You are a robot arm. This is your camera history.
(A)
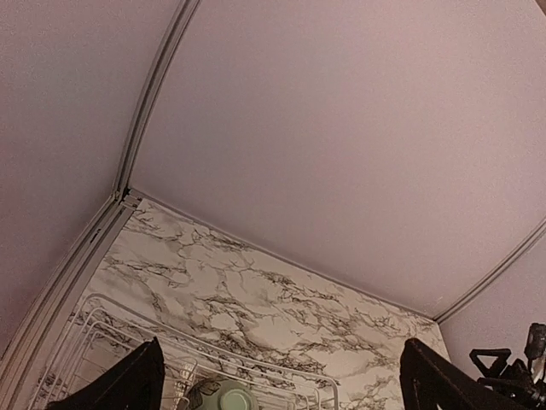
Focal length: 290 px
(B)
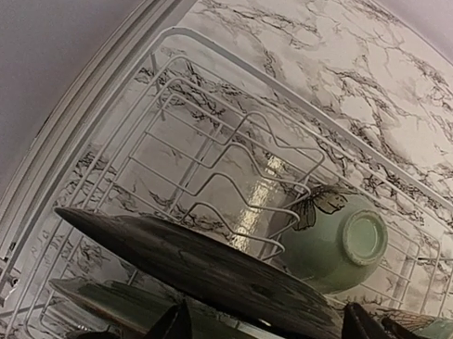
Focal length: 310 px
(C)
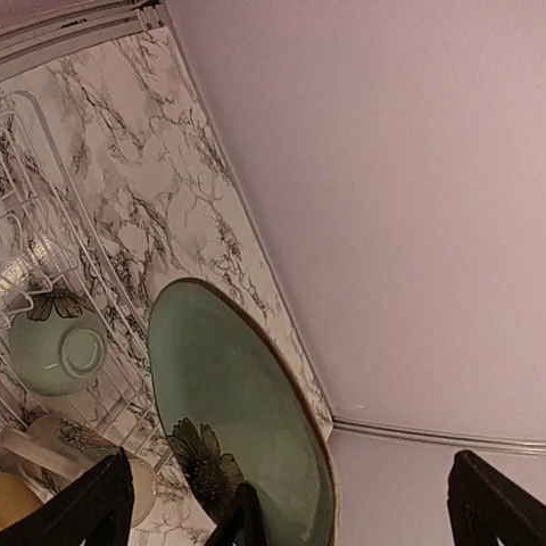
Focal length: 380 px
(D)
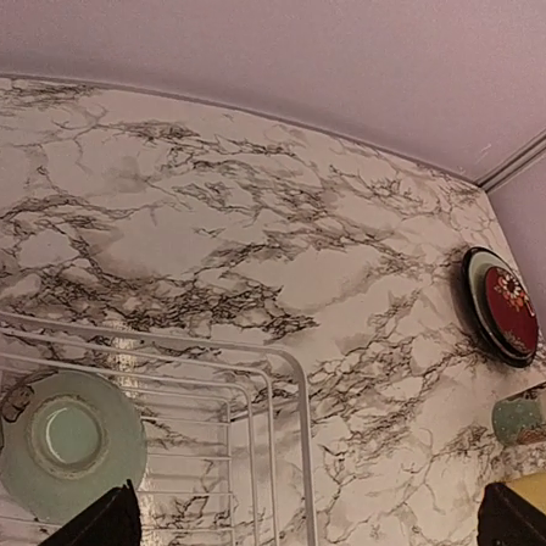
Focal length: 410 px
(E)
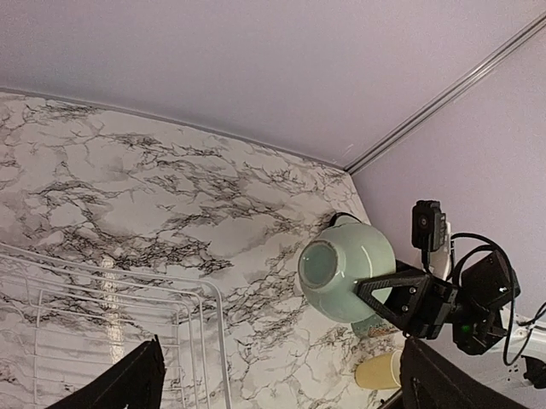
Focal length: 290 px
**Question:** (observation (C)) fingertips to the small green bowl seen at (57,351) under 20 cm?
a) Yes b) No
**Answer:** b) No

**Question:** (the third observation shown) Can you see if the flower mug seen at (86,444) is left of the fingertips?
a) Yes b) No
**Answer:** a) Yes

